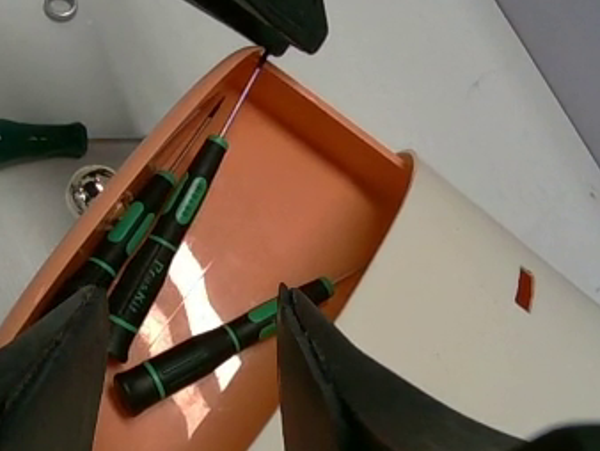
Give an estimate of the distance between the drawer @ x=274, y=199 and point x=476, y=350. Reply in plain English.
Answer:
Around 111 millimeters, point to point.
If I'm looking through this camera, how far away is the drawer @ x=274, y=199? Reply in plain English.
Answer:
That's 305 millimeters.
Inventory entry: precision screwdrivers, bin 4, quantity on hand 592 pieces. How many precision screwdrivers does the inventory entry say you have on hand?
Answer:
592 pieces
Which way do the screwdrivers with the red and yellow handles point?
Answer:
The screwdrivers' handles are black and green, not red and yellow, and their shafts point toward the upper right.
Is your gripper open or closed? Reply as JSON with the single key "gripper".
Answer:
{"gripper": "open"}
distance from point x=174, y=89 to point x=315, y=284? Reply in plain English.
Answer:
It comes to 267 millimeters.
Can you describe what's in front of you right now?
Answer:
I see an orange tray with a white cover over part of it, holding black and green screwdrivers. Around it on a pale surface are a shiny metal ball, a small metal ring and a green handle. My two dark fingers are at the bottom of the view, and another black object reaches in from the top.
